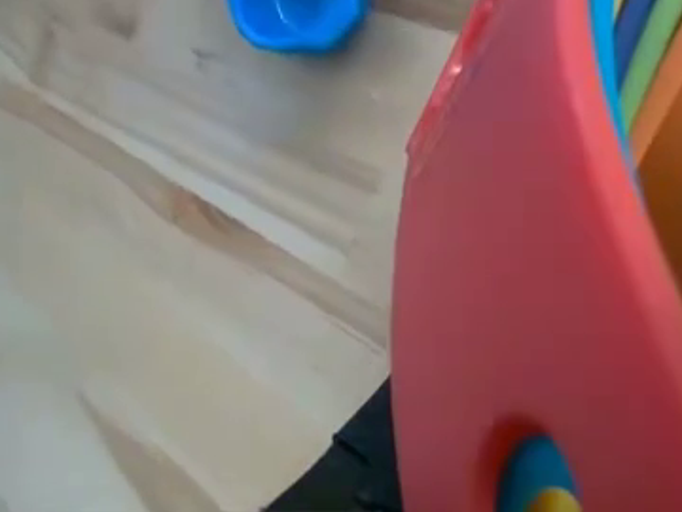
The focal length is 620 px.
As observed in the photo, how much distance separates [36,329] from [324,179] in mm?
173

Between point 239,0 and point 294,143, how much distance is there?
0.05 meters

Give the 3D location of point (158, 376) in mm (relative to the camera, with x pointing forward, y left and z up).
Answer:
(249, 73, -49)

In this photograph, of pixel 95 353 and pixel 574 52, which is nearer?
pixel 574 52

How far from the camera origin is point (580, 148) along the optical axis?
1.77 inches

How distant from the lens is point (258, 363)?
0.22 meters

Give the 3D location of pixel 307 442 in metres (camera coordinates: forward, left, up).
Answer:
(0.205, 0.011, -0.063)

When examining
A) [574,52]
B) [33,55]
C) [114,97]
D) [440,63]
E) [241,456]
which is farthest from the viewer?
[33,55]

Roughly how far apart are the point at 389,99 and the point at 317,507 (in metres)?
0.17

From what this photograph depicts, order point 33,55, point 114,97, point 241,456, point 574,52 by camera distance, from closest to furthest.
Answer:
point 574,52, point 241,456, point 114,97, point 33,55

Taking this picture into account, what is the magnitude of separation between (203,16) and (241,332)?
133 millimetres

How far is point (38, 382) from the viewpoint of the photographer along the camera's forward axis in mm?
293

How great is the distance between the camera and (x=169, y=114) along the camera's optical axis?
0.870 ft

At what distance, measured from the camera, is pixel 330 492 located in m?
0.06

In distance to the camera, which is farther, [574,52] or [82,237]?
[82,237]

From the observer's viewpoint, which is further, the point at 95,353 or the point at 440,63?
the point at 95,353

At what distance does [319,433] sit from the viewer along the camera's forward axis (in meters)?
0.20

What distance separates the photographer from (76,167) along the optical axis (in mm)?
297

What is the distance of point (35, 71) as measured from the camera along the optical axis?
0.33 meters

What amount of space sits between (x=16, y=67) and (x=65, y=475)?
213mm

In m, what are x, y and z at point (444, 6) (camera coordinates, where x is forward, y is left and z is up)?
(0.197, -0.033, 0.080)

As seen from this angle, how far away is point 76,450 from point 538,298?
0.27m

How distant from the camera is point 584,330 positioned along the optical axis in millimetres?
42
